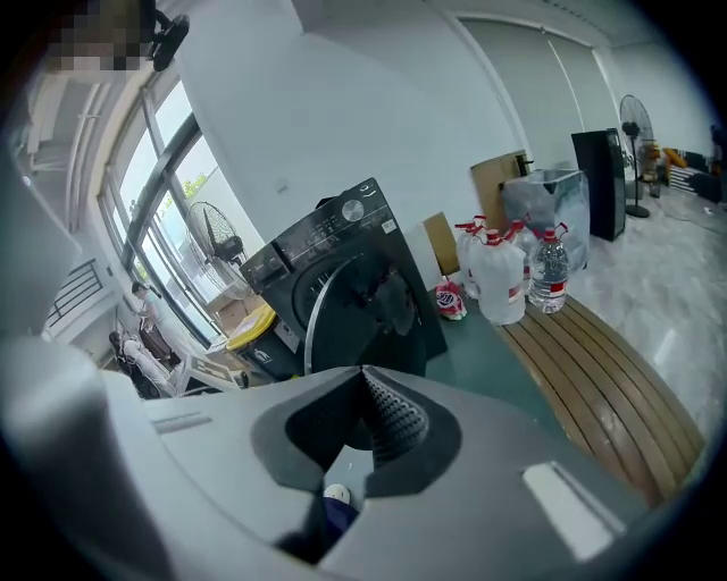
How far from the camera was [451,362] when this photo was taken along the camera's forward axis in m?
0.75

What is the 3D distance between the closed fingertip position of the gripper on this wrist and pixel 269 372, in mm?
1249

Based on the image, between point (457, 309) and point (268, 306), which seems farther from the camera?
point (268, 306)

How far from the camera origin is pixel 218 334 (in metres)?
2.36

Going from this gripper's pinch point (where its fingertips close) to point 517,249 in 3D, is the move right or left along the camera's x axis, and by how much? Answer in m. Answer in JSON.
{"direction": "right", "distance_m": 0.718}

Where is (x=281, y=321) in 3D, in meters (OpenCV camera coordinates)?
(-0.522, 0.232, 1.017)

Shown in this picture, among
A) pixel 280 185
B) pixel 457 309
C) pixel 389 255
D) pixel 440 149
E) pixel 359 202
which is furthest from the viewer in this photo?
pixel 280 185

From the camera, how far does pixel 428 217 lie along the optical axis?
1229 millimetres

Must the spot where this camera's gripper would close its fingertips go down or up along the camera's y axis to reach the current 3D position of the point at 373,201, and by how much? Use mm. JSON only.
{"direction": "up", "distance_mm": 309}

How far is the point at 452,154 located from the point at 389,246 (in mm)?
1115

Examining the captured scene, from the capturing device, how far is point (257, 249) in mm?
1375

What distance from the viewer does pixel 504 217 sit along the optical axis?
1.15 metres

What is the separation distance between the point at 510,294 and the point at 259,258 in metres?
1.14

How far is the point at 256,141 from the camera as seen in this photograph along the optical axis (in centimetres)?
96.4

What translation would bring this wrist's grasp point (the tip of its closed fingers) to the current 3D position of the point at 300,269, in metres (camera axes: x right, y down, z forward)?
(-0.216, -0.109, 0.480)

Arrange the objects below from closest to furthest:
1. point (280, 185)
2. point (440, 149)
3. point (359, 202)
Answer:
point (359, 202) → point (440, 149) → point (280, 185)

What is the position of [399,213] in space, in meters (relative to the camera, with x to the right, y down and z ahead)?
(0.269, -0.539, 1.230)

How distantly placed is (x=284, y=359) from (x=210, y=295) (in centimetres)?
208.1

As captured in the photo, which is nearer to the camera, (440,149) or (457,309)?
(457,309)

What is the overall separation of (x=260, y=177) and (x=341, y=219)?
44.96 inches

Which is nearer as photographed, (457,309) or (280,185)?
(457,309)

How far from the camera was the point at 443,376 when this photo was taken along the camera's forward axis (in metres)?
0.71

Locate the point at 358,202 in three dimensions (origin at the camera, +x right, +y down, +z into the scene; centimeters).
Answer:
(-1.5, -24.6, 48.2)

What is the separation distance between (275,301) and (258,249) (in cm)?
99.9

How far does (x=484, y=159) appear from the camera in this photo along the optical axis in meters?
0.99

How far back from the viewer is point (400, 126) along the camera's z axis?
94.0cm

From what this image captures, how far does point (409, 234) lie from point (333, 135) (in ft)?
2.93
